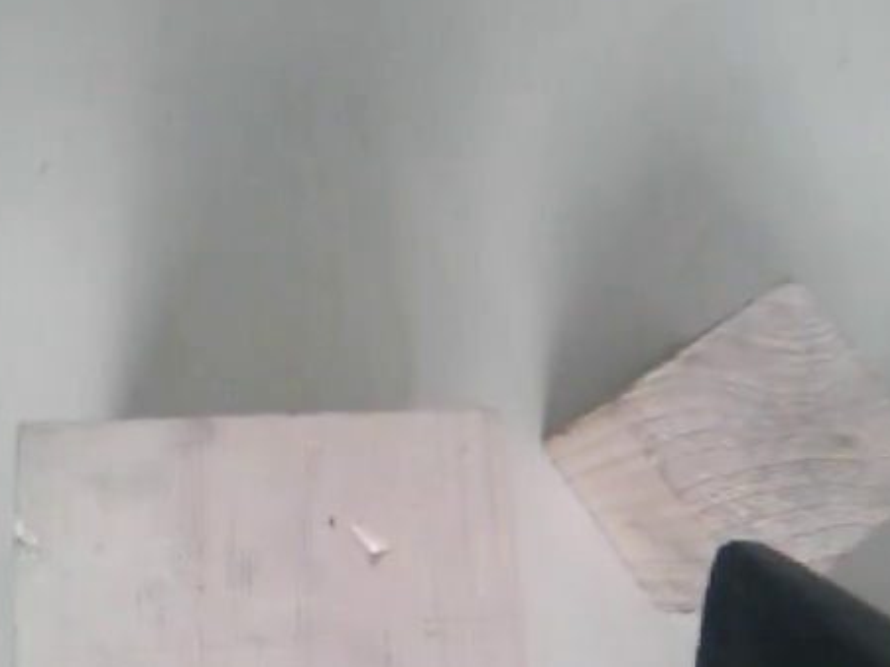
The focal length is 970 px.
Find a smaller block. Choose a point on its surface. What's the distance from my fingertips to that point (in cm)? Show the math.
Where the fingertips would meet: at (309, 597), depth ≈ 12.0 cm
Smaller block: at (741, 437), depth ≈ 19.2 cm
Forward = object depth − fingertip depth = 19.2 − 12.0 = 7.2 cm
Right of the fingertips ≈ 8.5 cm
Down from the fingertips ≈ -1.3 cm
Straight-line distance = √(forward² + right² + down²) = √(7.2² + 8.5² + (-1.3)²) = 11.2 cm
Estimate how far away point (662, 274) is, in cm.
25.4
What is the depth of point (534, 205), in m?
0.257
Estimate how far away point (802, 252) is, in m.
0.257
